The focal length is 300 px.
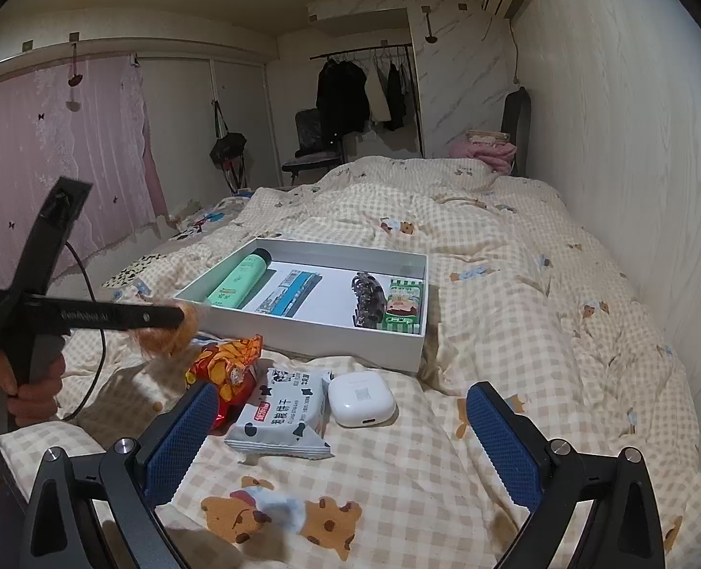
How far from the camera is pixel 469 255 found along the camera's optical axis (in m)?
0.462

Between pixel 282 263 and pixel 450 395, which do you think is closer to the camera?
pixel 450 395

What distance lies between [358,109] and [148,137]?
1.697 metres

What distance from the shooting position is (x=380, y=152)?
2595 mm

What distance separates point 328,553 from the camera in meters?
0.092

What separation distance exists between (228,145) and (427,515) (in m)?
2.438

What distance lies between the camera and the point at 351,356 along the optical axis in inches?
9.95

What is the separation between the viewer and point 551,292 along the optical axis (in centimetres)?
43.4

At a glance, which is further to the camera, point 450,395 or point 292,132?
point 292,132

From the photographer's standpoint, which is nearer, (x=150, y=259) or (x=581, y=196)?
(x=581, y=196)

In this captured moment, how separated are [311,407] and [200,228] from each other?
1452 millimetres

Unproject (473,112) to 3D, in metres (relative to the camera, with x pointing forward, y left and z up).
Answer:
(1.741, -0.880, 1.229)

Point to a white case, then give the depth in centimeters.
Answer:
(363,396), 18.7 centimeters

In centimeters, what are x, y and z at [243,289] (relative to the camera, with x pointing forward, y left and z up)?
(34.6, 13.0, -0.6)

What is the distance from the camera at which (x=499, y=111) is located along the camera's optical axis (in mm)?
1660

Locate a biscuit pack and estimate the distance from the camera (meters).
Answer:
[285,415], 0.156 meters

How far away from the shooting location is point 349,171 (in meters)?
1.243

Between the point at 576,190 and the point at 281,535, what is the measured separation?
118.2 centimetres

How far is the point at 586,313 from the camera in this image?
0.412 m
